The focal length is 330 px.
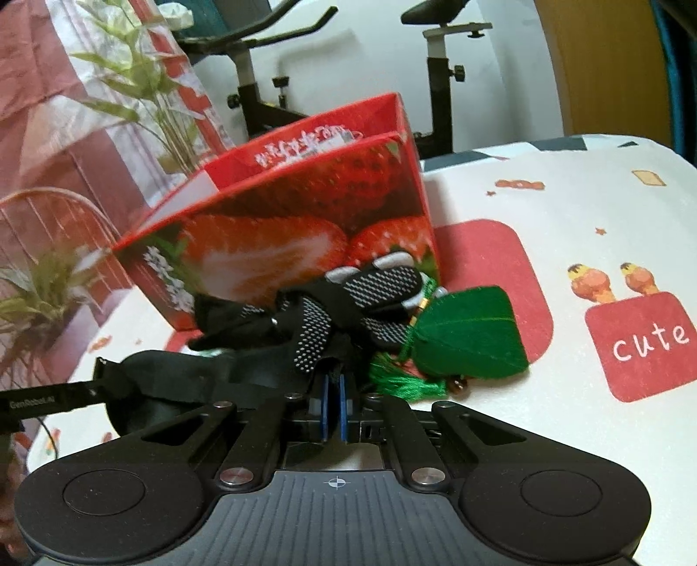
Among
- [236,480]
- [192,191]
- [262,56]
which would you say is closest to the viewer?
[236,480]

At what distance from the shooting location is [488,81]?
0.85 metres

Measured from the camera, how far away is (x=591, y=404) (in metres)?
0.13

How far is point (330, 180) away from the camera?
195 mm

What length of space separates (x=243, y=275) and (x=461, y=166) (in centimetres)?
33.0

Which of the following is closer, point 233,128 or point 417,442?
point 417,442

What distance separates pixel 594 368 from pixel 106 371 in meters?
0.33

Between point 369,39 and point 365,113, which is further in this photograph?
point 369,39

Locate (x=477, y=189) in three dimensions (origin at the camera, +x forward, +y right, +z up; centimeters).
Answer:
(33.3, 16.4, 13.2)

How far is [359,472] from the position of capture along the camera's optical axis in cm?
6.3

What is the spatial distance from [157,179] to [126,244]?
17.67 inches

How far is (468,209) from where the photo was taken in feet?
1.02

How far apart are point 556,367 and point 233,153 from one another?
0.45 m

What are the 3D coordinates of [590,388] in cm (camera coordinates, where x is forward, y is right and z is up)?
(13.7, 14.4, -4.8)

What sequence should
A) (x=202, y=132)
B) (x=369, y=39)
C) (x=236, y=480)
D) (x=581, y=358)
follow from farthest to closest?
(x=369, y=39) → (x=202, y=132) → (x=581, y=358) → (x=236, y=480)

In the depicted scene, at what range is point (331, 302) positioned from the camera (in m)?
0.18

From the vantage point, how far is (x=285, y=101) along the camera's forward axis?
2.750 ft

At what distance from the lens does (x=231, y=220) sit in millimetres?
228

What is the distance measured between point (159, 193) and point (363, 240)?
1.958ft

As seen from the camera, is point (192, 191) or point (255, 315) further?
point (192, 191)

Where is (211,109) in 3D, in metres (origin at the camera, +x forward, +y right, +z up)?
(0.757, -0.351, 0.553)

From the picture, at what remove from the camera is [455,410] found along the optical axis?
9.0 centimetres

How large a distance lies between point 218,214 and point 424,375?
182mm
